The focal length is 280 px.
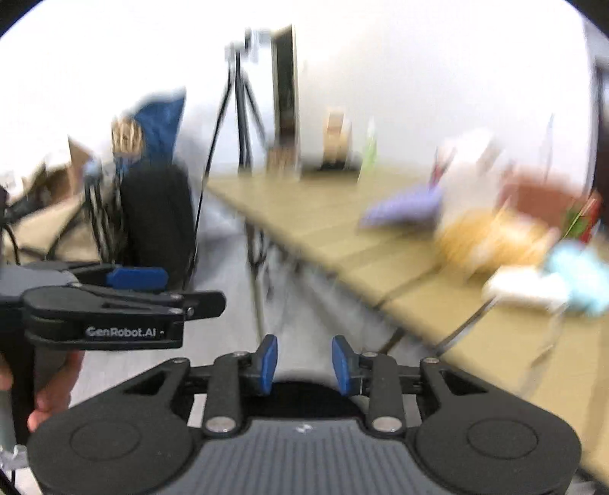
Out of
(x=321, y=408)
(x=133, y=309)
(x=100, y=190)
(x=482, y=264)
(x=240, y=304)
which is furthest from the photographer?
(x=240, y=304)

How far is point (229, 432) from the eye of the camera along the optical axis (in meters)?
0.05

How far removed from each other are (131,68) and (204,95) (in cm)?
41.3

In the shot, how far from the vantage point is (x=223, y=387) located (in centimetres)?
7.4

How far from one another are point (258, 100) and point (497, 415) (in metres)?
1.58

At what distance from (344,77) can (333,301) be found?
2.22m

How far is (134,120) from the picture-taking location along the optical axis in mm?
885

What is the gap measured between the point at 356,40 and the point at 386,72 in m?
0.51

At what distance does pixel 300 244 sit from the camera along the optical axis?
287 millimetres

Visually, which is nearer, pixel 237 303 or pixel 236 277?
pixel 237 303

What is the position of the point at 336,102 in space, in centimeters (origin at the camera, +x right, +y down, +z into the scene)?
(30.9, -166.3, 235.9)

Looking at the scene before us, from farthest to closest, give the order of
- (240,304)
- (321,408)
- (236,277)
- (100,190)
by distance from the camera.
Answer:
1. (236,277)
2. (240,304)
3. (100,190)
4. (321,408)

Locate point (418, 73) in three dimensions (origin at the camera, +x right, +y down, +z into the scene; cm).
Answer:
(80.4, -142.1, 150.0)

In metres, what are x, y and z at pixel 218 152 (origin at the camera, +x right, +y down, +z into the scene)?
(-0.433, -0.621, 1.290)

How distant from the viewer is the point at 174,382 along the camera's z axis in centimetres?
7.4

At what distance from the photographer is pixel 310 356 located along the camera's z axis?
815 mm

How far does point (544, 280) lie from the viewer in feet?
0.54

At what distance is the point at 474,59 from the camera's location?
3.648ft

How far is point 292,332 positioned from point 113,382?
61.6 cm

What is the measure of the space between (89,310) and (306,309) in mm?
938

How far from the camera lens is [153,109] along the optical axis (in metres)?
0.90

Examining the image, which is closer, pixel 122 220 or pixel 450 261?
pixel 450 261

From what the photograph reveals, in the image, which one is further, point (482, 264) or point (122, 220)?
point (122, 220)
